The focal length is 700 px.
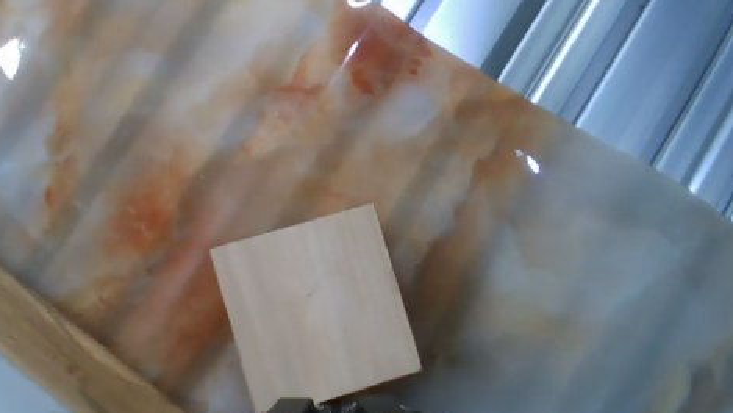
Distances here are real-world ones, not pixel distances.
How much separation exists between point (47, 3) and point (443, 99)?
17.6 centimetres

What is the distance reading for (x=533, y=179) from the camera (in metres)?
0.312

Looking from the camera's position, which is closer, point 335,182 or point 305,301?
point 305,301

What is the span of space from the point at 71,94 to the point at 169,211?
2.58 inches

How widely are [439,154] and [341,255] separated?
94 mm

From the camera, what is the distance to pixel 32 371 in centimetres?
25.9

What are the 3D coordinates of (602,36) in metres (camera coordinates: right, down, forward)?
(0.106, -0.077, 0.324)

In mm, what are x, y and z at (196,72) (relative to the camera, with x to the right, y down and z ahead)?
(-74, -58, 304)

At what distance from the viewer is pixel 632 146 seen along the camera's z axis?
31.9cm

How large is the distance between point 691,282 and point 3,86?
12.10 inches

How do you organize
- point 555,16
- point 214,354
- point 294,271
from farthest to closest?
point 555,16
point 214,354
point 294,271

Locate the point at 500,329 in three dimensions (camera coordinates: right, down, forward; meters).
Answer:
(0.057, 0.052, 0.303)

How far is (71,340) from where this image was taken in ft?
0.912

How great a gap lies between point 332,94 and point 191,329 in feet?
0.383

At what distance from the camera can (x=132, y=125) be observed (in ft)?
0.984

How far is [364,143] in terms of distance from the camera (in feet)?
1.008

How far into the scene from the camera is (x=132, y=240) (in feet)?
0.968

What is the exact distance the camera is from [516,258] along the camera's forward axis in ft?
1.008

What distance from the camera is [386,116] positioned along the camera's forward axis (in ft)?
1.015

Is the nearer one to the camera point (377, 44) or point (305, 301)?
point (305, 301)

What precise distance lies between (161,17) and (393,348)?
176 mm

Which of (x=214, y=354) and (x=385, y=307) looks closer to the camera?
(x=385, y=307)

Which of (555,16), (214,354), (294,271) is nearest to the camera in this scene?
(294,271)
